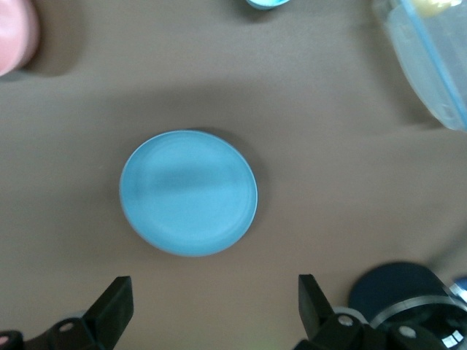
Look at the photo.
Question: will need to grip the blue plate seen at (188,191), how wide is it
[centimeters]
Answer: 20.5

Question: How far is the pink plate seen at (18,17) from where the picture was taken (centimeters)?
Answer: 34.0

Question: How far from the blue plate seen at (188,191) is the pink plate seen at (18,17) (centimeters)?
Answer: 30.1

